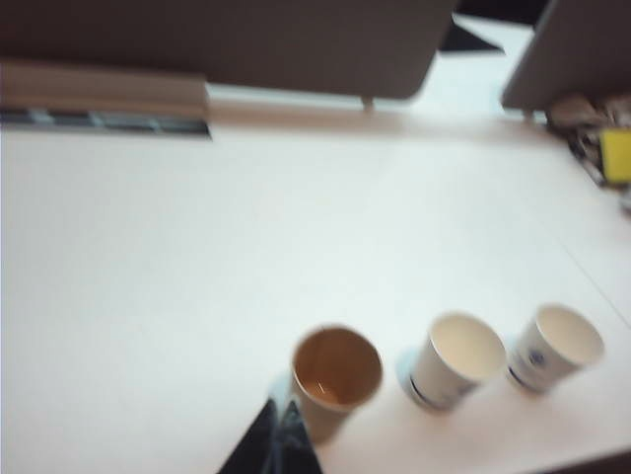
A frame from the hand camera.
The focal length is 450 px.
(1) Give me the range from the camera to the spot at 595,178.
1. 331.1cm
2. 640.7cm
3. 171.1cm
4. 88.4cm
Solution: 4.
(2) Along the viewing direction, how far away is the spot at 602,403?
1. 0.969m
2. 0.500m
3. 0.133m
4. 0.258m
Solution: 2.
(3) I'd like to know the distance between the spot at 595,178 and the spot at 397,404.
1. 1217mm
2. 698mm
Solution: 2.
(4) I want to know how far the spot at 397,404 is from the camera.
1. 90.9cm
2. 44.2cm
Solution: 2.
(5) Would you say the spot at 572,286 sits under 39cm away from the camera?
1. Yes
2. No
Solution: 2.
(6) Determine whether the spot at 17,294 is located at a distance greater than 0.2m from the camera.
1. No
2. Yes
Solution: 2.
